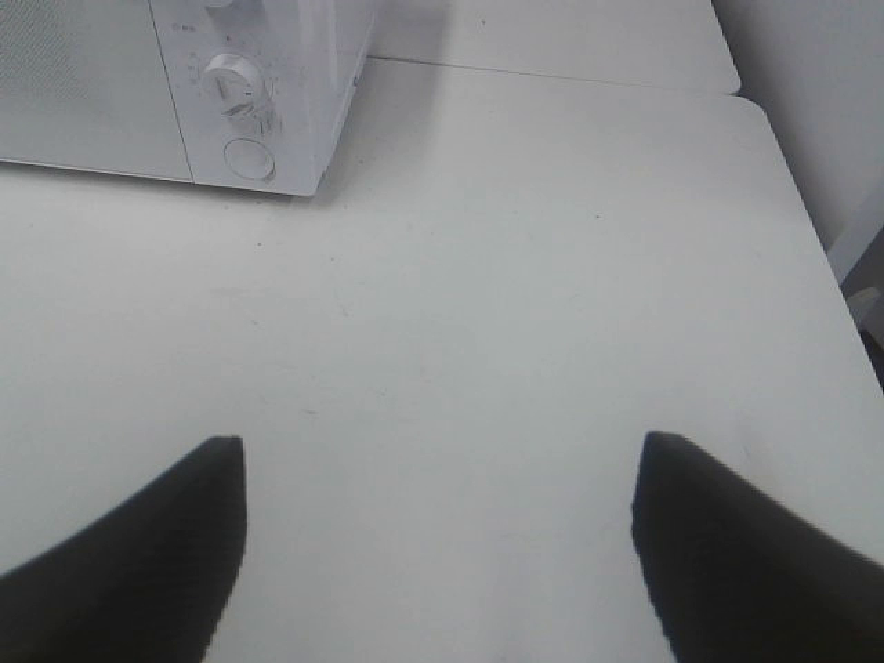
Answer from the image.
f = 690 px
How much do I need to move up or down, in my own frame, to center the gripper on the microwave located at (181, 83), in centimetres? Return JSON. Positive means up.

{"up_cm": 4.5}

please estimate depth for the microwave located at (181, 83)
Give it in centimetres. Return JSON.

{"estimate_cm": 46.2}

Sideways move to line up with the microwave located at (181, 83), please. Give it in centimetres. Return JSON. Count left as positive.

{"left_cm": 16.5}

